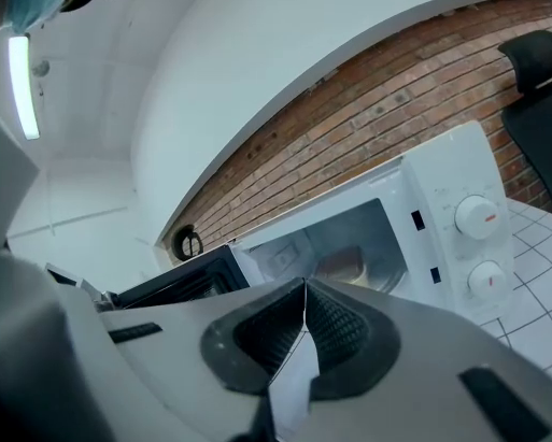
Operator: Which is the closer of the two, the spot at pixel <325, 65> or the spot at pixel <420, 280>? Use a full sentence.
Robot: Between the spot at pixel <325, 65> and the spot at pixel <420, 280>, the one closer to the camera is the spot at pixel <420, 280>.
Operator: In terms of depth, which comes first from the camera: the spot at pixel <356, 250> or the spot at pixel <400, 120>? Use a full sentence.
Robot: Weighing the spot at pixel <356, 250> against the spot at pixel <400, 120> for camera distance, the nearer is the spot at pixel <356, 250>.
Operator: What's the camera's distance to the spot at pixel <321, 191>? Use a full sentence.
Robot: The depth of the spot at pixel <321, 191> is 65.7 centimeters.
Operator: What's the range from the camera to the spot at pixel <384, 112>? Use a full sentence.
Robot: The z-distance from the camera to the spot at pixel <384, 112> is 41.7 centimeters.
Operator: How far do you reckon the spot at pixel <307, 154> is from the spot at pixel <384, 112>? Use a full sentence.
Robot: The straight-line distance between the spot at pixel <307, 154> and the spot at pixel <384, 112> is 35.2 centimeters.
